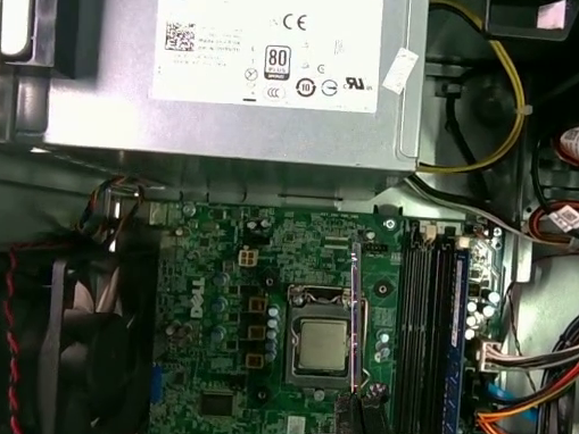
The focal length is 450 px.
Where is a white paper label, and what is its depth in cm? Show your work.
Location: (248, 43)
Edges: (157, 37), (379, 53)
Size in pixels = sqrt((379 - 157)**2 + (53 - 37)**2) = 223 px
Actual size ~ 7.7 cm
Depth = focal length * actual size / size in pixels = 450 * 7.7 / 223 = 15.5 cm
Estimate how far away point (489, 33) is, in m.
0.161
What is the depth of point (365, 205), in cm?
30.9
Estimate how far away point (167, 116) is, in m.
0.155
